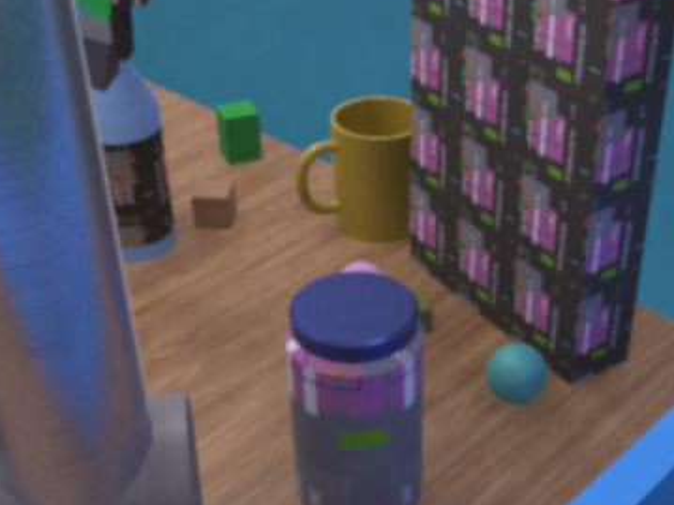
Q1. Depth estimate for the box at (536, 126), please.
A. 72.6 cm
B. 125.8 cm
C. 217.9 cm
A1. A.

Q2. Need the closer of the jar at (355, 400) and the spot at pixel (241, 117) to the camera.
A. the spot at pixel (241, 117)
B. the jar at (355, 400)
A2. B.

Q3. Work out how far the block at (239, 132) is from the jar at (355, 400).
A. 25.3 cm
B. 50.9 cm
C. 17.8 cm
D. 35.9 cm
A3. B.

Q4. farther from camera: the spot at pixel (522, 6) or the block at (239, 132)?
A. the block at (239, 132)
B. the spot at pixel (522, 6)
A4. A.

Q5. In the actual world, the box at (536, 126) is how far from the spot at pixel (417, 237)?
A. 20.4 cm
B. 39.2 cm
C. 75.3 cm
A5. A.

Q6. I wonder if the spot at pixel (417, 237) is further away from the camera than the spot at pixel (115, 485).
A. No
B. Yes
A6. B.

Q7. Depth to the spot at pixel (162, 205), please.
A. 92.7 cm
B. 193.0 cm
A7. A.

